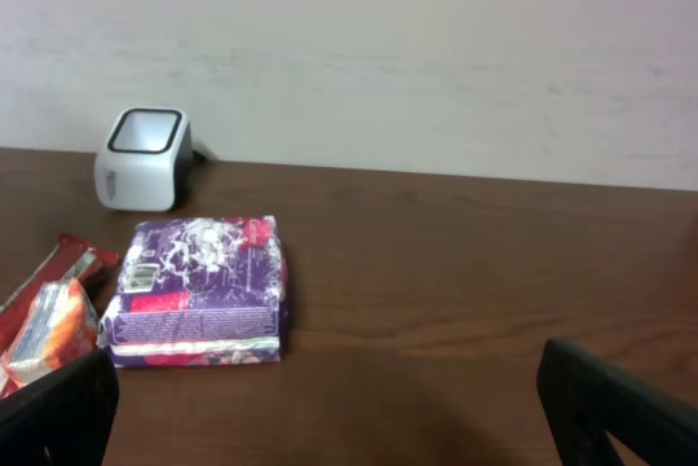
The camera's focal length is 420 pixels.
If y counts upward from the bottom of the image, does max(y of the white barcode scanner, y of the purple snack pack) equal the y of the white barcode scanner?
yes

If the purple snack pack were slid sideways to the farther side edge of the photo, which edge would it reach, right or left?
right

